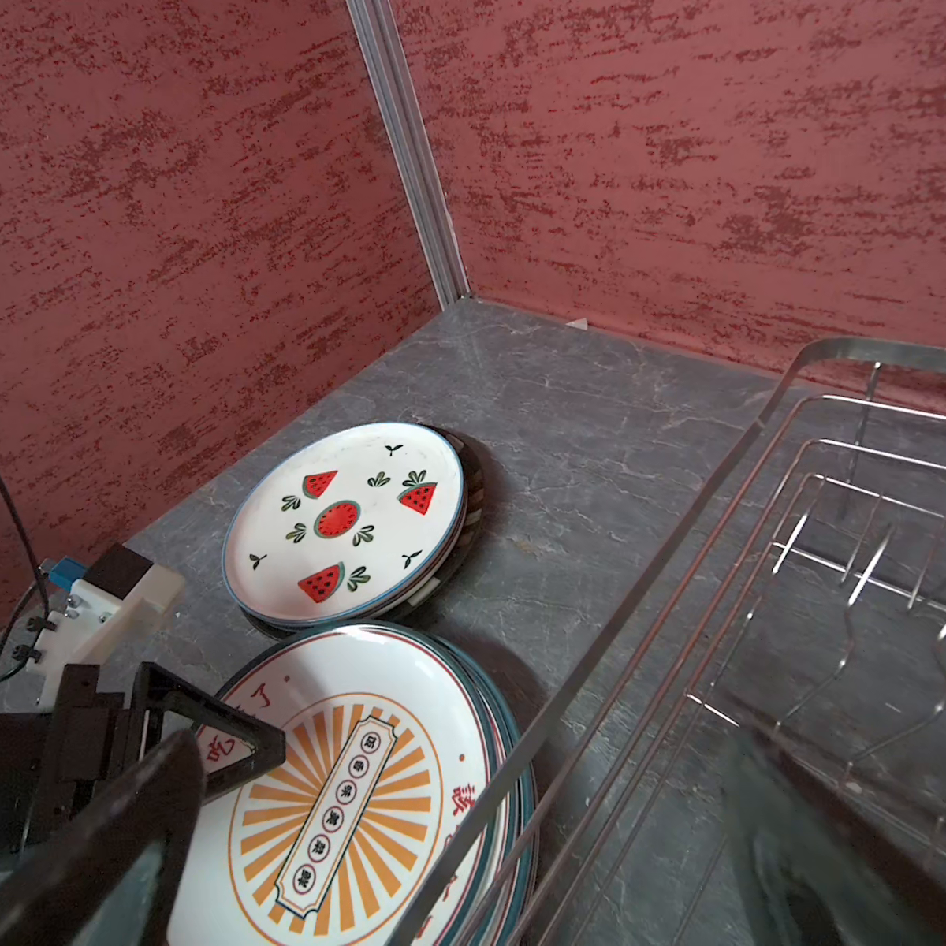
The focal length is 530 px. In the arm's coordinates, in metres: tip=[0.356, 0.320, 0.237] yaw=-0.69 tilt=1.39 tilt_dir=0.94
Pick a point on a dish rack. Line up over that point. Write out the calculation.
Dish rack: pixel (938, 602)
Spot straight below the gripper: below the picture
Error right in the picture ~ 0.221 m
Error up in the picture ~ 0.142 m
Picture right, in the arm's axes = (cos(yaw), sin(yaw)) = (cos(-0.69), sin(-0.69)) = (0.771, -0.637)
Picture up, in the arm's axes = (-sin(yaw), cos(yaw)) = (0.637, 0.771)
Move = error right * picture right + error up * picture up = 0.221 * (0.771, -0.637) + 0.142 * (0.637, 0.771) = (0.261, -0.031) m
New position = tip + move = (0.356, 0.320) + (0.261, -0.031) = (0.617, 0.289) m
Distance to move = sqrt(0.261**2 + (-0.031)**2) = 0.263 m
Lined up to begin with (within 0.02 m)? 0.263 >= 0.02, so no
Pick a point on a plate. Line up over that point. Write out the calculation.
Plate: pixel (344, 527)
Spot straight below the gripper: below the picture
Error right in the picture ~ -0.144 m
Error up in the picture ~ 0.275 m
Picture right, in the arm's axes = (cos(yaw), sin(yaw)) = (cos(-0.69), sin(-0.69)) = (0.771, -0.637)
Picture up, in the arm's axes = (-sin(yaw), cos(yaw)) = (0.637, 0.771)
Move = error right * picture right + error up * picture up = -0.144 * (0.771, -0.637) + 0.275 * (0.637, 0.771) = (0.064, 0.304) m
New position = tip + move = (0.356, 0.320) + (0.064, 0.304) = (0.420, 0.624) m
Distance to move = sqrt(0.064**2 + 0.304**2) = 0.311 m
Lined up to begin with (within 0.02 m)? 0.311 >= 0.02, so no
